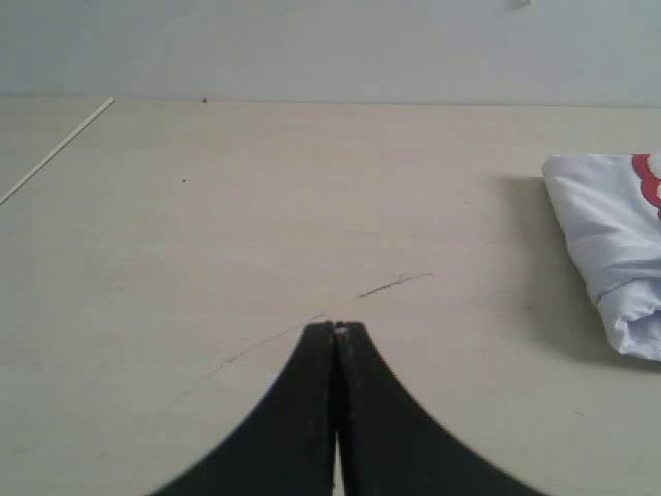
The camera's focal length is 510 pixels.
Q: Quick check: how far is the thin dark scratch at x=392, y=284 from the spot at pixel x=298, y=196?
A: 5.9 inches.
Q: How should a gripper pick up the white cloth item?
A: Pinch a folded edge and lift gently
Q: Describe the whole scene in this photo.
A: A mostly bare, pale tabletop with a few dark marks stretches back to a plain light wall. A folded white cloth with a red design lies at the right edge, and a thin pale strip runs diagonally at the upper left. The dark gripper points into the view from the bottom.
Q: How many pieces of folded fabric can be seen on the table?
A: One
